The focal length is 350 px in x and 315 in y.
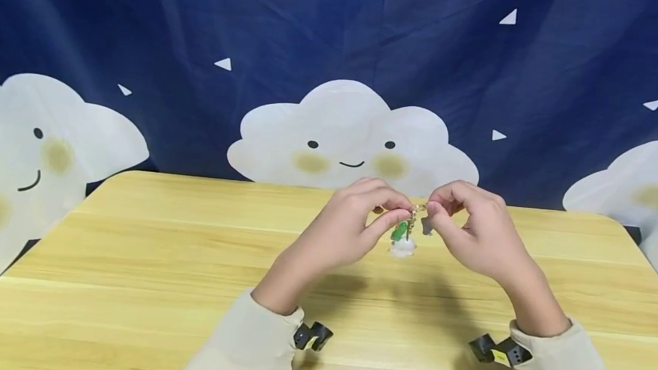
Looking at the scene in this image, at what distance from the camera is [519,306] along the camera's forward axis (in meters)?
0.325

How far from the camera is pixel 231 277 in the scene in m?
0.535

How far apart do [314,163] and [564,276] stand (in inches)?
18.69

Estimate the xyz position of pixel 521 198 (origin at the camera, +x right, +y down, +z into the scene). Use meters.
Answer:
(0.375, 0.030, 0.646)

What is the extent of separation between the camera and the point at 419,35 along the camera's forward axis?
44.0cm

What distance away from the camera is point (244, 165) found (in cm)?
67.6

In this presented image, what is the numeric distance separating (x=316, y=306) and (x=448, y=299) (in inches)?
7.66

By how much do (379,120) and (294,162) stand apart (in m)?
0.184

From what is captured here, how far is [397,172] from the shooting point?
63.6 centimetres

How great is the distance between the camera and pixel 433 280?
20.90 inches

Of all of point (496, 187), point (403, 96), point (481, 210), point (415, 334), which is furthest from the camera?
point (496, 187)

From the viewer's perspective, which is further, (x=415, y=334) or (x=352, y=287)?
(x=352, y=287)

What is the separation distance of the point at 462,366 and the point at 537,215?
376mm

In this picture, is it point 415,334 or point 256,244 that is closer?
point 415,334

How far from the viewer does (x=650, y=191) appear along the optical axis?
568mm

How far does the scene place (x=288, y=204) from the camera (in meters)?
0.672

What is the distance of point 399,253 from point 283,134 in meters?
0.292

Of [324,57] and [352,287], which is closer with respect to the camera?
[324,57]

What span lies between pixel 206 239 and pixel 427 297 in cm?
36.8

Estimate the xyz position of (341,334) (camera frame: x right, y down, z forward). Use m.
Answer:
(0.017, 0.221, 0.468)

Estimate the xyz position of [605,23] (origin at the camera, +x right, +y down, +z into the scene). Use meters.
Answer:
(0.348, -0.227, 0.404)

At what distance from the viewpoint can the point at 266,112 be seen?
1.858 ft

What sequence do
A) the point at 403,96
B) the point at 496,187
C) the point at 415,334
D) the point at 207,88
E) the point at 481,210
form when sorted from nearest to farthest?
the point at 481,210 < the point at 415,334 < the point at 403,96 < the point at 207,88 < the point at 496,187
